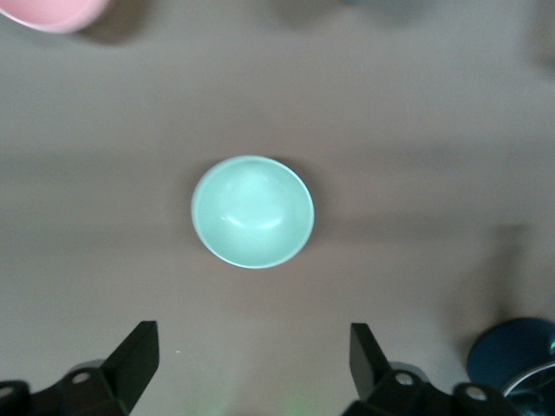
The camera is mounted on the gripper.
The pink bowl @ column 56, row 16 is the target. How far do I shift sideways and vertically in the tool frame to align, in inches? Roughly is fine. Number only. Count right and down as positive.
-8, -9
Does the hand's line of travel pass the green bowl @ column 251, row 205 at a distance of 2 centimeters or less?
nope
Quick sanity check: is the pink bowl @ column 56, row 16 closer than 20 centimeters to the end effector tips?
nope
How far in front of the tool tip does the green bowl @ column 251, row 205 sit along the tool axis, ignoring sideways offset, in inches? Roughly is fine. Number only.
11
